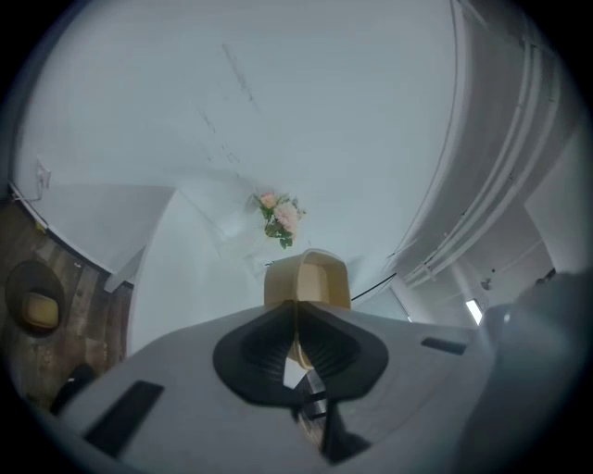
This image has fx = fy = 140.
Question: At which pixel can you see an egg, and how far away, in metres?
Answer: This image doesn't seem to have an egg in it.

